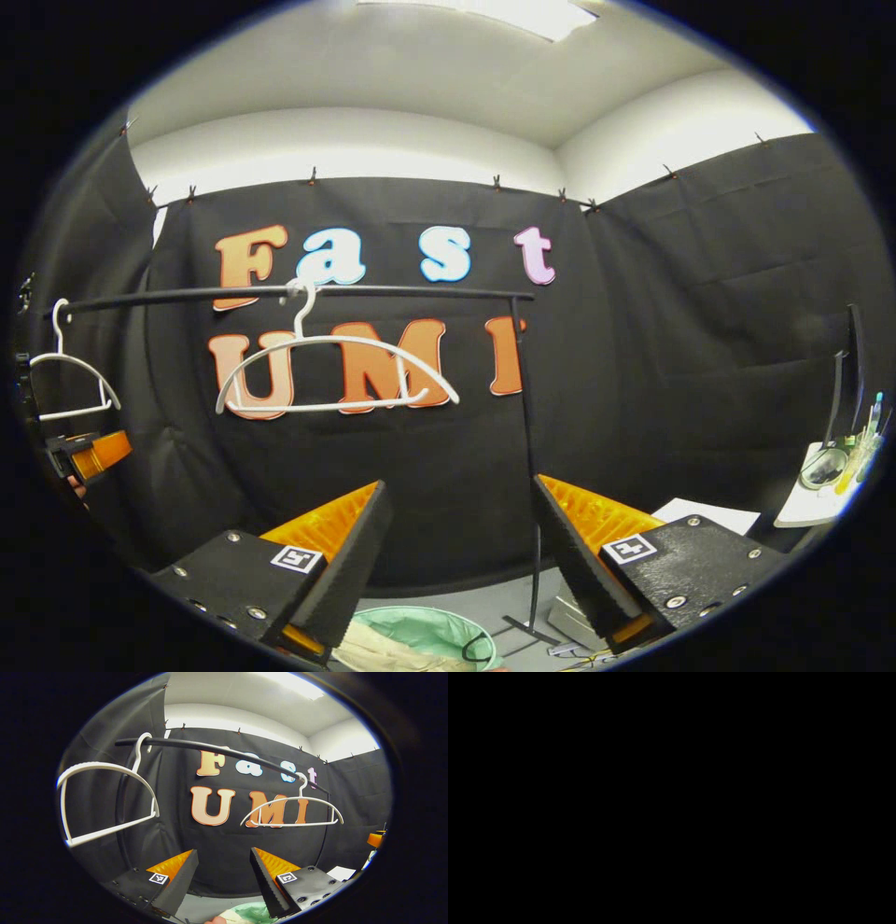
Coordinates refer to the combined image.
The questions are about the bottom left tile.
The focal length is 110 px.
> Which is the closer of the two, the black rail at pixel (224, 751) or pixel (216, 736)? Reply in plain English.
Looks like the black rail at pixel (224, 751).
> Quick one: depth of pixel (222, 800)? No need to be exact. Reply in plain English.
Close to 78 centimeters.
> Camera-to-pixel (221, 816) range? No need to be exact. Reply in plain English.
It's about 77 centimeters away.
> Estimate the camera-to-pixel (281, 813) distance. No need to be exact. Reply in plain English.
I'd say 79 centimeters.
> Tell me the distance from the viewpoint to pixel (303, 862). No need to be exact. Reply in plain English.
About 64 centimeters.
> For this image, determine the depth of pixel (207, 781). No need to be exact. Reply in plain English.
Roughly 80 centimeters.
